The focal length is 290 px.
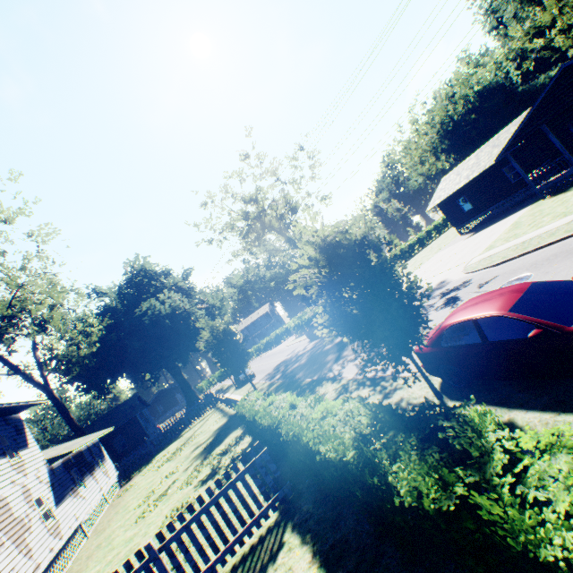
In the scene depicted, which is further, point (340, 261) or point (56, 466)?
point (56, 466)

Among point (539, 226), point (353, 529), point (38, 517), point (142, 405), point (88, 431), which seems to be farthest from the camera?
point (142, 405)

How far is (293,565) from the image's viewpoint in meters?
5.33

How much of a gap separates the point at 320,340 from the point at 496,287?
1800cm

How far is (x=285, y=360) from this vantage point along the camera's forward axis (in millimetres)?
30781

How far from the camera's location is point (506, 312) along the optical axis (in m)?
5.47

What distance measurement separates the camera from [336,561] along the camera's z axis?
4.83 meters

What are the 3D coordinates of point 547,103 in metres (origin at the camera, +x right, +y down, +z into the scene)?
(16.94, -11.88, 18.59)

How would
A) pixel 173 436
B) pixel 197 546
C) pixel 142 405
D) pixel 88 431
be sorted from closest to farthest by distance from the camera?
pixel 197 546, pixel 173 436, pixel 88 431, pixel 142 405

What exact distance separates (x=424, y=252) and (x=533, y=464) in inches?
1689

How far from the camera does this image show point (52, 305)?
35.9 metres

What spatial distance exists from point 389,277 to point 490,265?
1091 cm

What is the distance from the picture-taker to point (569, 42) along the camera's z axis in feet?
127

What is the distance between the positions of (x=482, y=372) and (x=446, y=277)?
13.5 meters

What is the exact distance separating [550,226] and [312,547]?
16.8 meters

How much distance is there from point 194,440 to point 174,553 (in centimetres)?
1760

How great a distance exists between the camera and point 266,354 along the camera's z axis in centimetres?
5472

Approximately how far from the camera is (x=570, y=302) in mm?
5008

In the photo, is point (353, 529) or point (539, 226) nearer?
point (353, 529)

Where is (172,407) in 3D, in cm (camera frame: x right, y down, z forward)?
(-2991, 3178, 7506)

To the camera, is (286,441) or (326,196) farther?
(326,196)

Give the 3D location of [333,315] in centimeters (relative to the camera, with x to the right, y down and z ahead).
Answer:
(122, 76, 745)

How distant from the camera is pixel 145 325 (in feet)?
147
